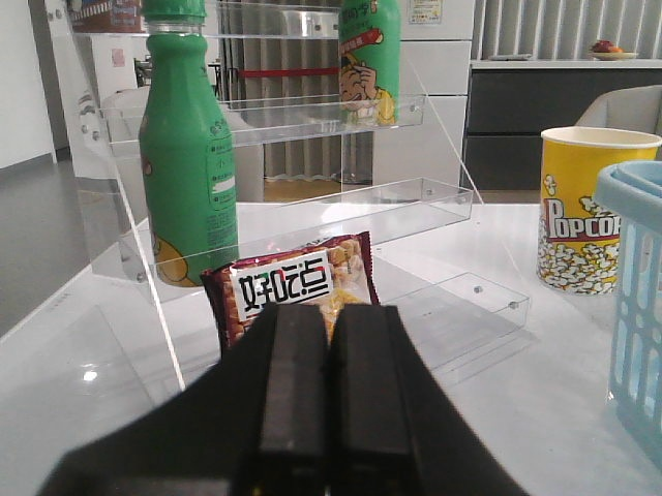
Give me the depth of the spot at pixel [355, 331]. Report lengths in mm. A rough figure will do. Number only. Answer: 100
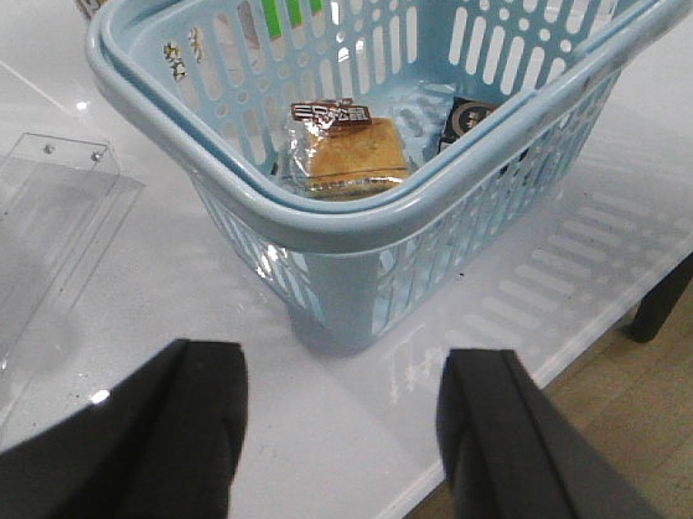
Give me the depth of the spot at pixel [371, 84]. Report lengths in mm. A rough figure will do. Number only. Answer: 519
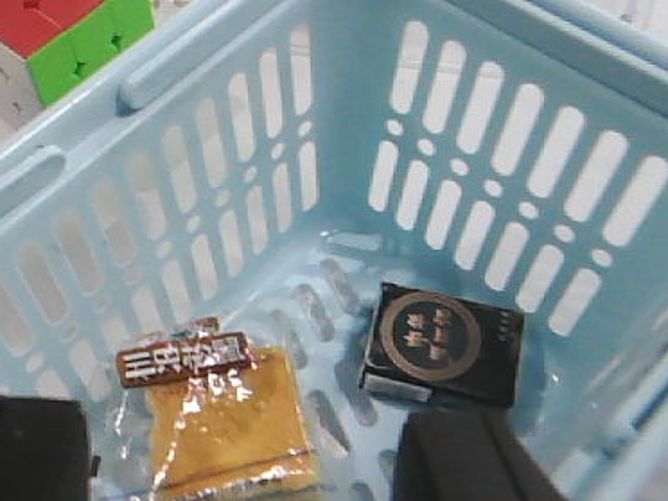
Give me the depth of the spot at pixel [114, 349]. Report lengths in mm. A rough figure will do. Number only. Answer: 406
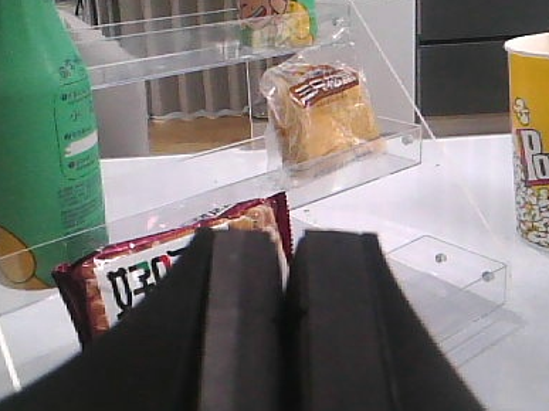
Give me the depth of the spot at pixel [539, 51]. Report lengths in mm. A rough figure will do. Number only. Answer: 604
